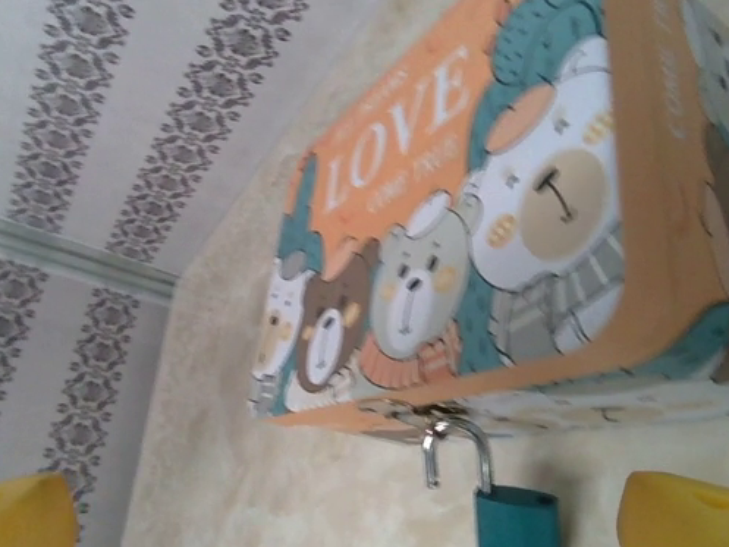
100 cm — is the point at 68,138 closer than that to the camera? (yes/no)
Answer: Yes
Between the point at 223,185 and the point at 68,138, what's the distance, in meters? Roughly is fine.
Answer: My estimate is 0.19 m.
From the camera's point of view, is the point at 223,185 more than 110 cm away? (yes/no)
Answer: No
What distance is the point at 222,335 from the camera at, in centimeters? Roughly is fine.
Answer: About 56 cm.
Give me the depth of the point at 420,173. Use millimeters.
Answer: Looks like 176 mm.
